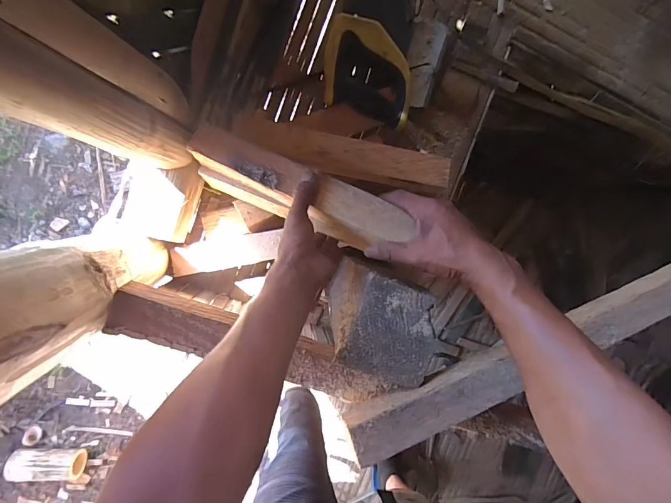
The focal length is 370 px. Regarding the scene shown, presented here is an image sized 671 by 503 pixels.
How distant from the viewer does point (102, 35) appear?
330 mm

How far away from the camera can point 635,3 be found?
71.1 centimetres

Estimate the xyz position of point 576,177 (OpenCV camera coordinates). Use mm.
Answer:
(753, -230, 1166)

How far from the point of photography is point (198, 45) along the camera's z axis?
0.478 meters

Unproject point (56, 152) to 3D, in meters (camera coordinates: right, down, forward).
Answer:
(-0.967, -0.343, 1.292)

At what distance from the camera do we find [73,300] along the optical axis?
0.980 feet

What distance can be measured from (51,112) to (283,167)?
0.231 meters

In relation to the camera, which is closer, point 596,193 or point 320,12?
point 320,12

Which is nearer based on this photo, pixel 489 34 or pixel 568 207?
pixel 489 34

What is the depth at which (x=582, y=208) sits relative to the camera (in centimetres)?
124.0

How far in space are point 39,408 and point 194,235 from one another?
130.3cm

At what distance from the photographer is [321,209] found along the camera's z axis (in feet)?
1.462

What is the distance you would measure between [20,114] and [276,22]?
0.438 meters

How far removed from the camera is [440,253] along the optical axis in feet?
1.241

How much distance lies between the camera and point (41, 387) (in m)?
1.382

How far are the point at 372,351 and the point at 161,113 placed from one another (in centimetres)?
36.4

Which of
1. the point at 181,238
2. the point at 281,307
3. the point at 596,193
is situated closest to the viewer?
the point at 281,307

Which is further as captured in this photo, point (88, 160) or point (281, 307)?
point (88, 160)

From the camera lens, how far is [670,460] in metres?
0.243

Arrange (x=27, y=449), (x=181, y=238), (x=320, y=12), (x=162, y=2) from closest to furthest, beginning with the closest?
(x=162, y=2) → (x=181, y=238) → (x=320, y=12) → (x=27, y=449)

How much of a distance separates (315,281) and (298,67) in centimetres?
41.4

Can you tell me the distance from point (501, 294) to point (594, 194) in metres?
1.135

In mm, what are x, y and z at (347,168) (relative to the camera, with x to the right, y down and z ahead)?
(18, -125, 564)
